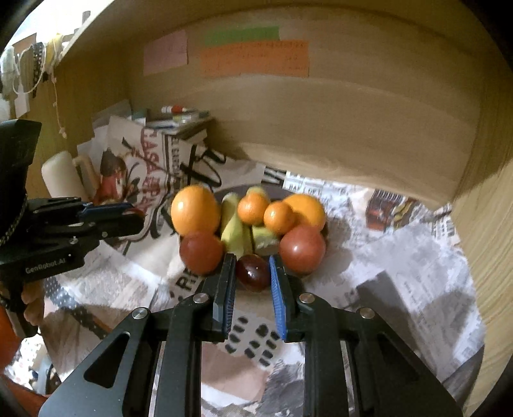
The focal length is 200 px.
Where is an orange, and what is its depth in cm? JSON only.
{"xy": [195, 207], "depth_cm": 21.2}
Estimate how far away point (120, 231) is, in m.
0.133
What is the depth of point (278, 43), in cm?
22.7
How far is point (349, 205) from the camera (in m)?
0.326
